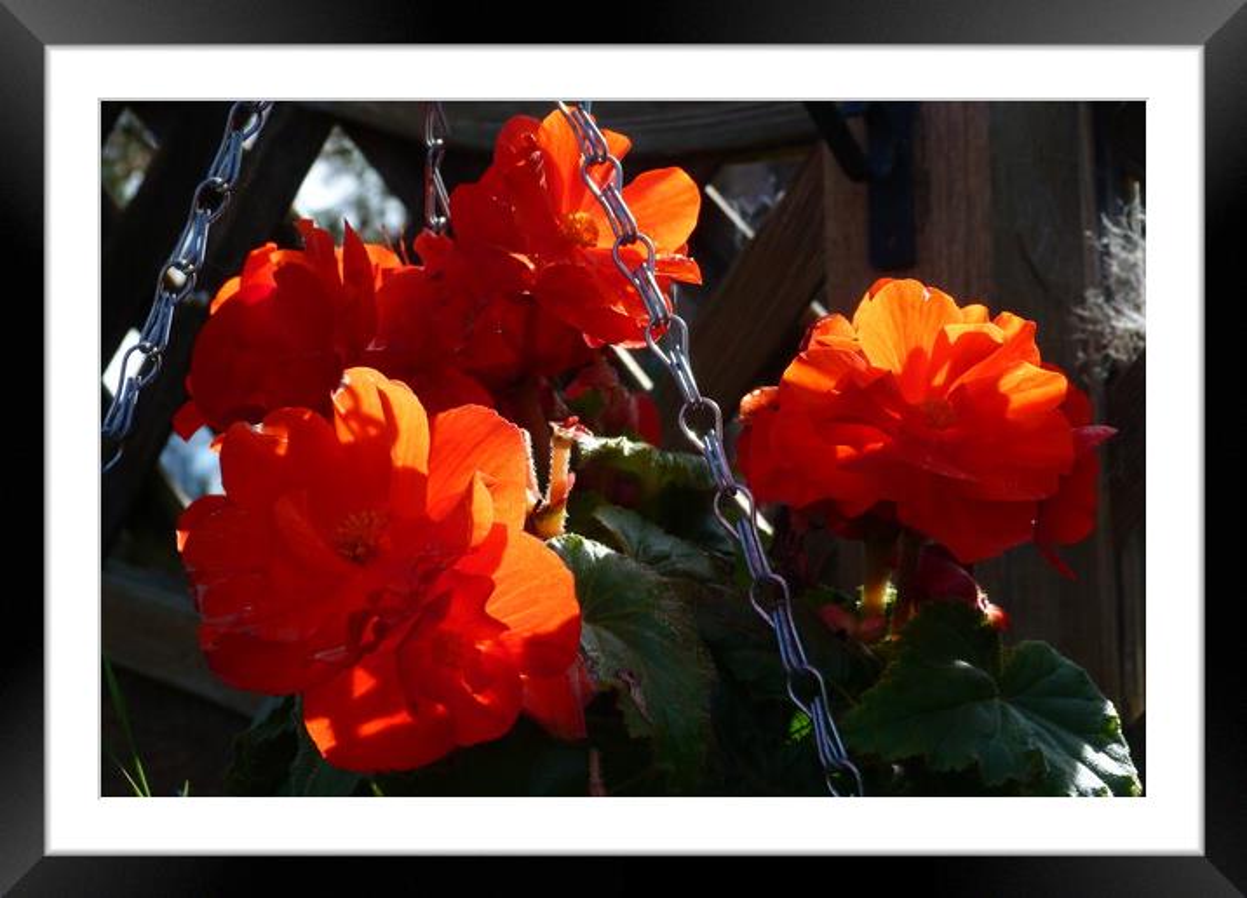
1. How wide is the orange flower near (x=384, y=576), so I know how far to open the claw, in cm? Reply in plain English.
Just about 10.7 cm.
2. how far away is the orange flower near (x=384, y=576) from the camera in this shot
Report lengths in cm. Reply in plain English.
Roughly 52.5 cm.
